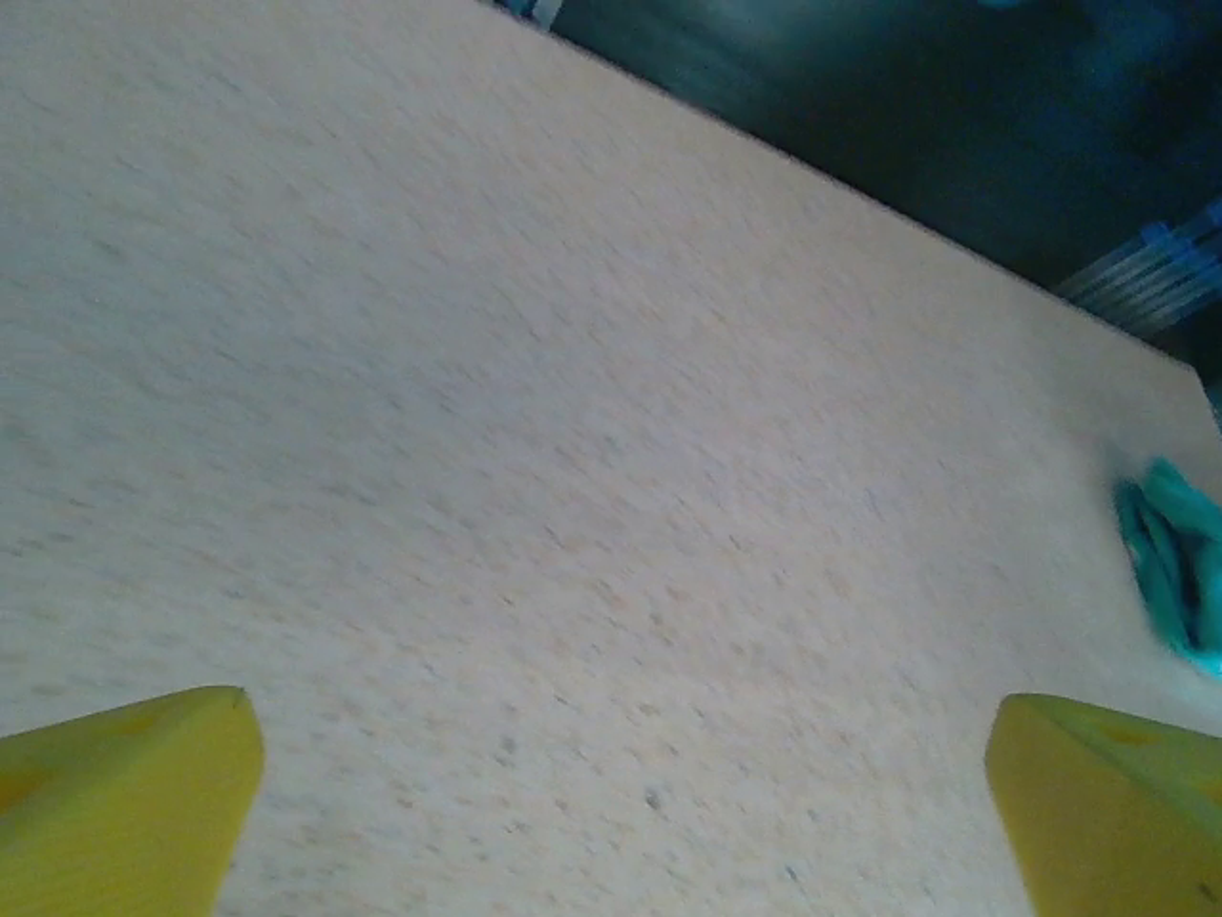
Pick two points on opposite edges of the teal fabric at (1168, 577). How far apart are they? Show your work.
Actual size: about 12.8 cm
Endpoints: (1168, 463), (1168, 644)
Size in the image = 644 - 463 = 181 px
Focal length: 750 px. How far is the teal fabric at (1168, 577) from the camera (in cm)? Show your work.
Depth = focal length * actual size / size in the image = 750 * 12.8 / 181 = 53.0 cm
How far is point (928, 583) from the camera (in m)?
0.42
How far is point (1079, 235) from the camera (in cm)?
59.1
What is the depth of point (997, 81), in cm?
47.6
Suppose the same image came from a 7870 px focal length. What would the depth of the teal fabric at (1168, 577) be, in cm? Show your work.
Depth = focal length * actual size / size in the image = 7870 * 12.8 / 181 = 556.6 cm
